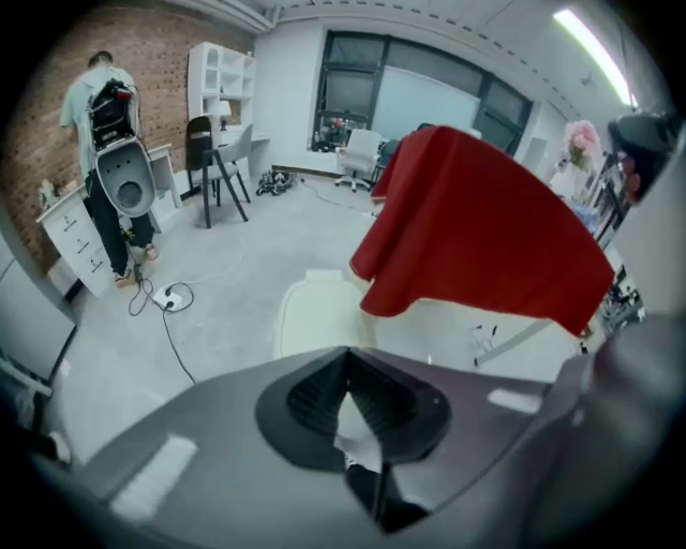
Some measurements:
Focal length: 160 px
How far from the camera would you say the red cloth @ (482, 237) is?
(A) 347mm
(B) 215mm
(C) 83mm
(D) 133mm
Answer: B
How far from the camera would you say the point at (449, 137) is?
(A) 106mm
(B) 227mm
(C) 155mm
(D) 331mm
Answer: C
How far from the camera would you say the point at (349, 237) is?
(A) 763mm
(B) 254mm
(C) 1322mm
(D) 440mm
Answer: C
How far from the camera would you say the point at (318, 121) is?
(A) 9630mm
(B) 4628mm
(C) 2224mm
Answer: C
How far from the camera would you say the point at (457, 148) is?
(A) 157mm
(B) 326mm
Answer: A
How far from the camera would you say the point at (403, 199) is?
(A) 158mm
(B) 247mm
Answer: B
